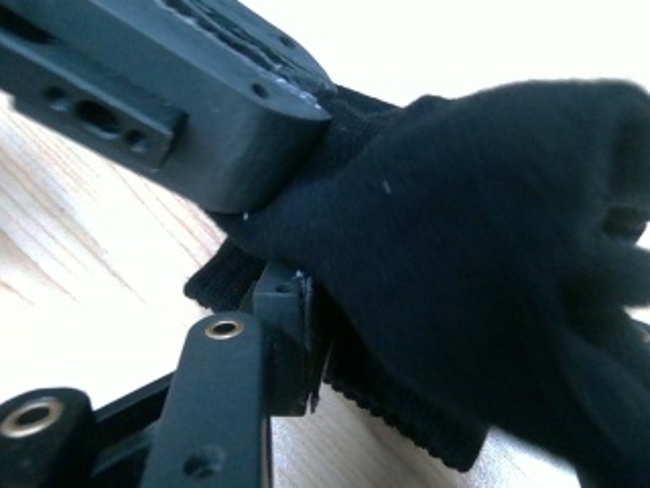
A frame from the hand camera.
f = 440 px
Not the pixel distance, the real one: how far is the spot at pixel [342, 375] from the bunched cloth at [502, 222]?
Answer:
approx. 2.2 in
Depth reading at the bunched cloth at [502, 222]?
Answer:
approx. 2.0 in
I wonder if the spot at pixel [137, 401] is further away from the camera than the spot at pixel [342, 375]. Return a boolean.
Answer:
false
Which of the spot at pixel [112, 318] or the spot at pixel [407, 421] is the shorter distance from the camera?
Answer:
the spot at pixel [407, 421]
